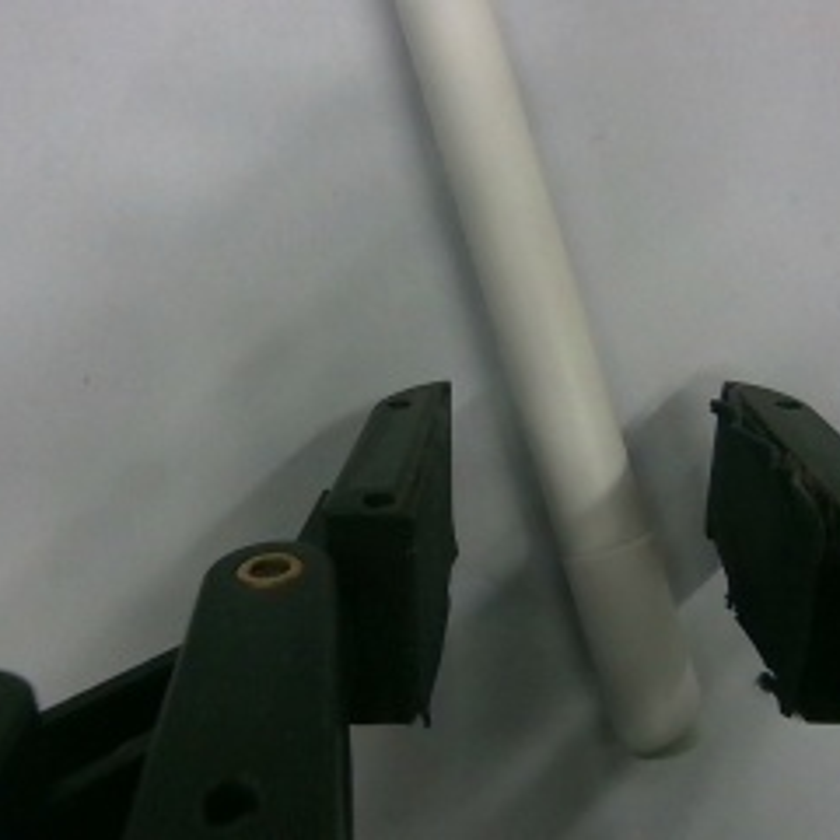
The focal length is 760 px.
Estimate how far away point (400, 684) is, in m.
0.07
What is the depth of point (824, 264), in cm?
11.5
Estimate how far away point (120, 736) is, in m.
0.07
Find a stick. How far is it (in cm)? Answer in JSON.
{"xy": [558, 351], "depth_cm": 10.6}
